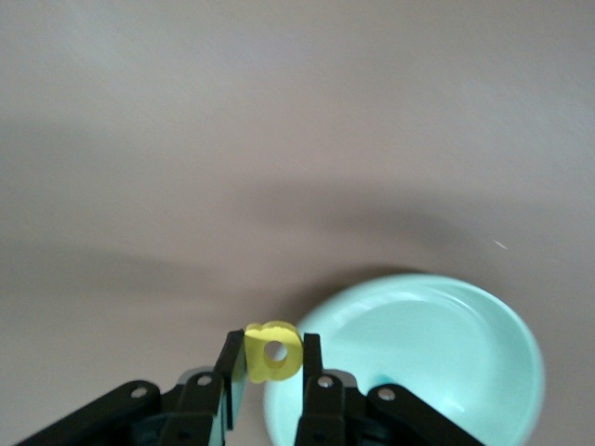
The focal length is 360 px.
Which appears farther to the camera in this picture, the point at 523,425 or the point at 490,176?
the point at 523,425

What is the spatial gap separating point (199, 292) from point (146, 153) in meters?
0.10

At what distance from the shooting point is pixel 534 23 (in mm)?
220

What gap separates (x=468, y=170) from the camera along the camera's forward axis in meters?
0.24

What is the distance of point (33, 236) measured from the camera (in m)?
0.24

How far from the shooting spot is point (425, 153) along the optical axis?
0.781 feet

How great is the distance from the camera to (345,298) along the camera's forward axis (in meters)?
0.25

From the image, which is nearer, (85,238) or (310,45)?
(310,45)

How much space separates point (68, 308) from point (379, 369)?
233mm

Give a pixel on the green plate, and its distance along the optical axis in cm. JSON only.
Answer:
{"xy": [446, 363], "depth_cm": 27.3}

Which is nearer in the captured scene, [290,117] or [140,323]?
[290,117]

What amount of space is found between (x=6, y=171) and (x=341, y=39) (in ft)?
0.76

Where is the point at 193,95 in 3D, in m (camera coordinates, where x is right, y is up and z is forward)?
(-0.066, 0.081, 0.223)

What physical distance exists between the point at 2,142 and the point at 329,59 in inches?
8.39

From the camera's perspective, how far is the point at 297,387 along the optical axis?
270 millimetres

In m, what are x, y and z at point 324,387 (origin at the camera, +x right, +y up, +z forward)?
(0.008, -0.052, 0.114)

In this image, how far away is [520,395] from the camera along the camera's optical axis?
0.27m

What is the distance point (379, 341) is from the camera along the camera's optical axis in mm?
265
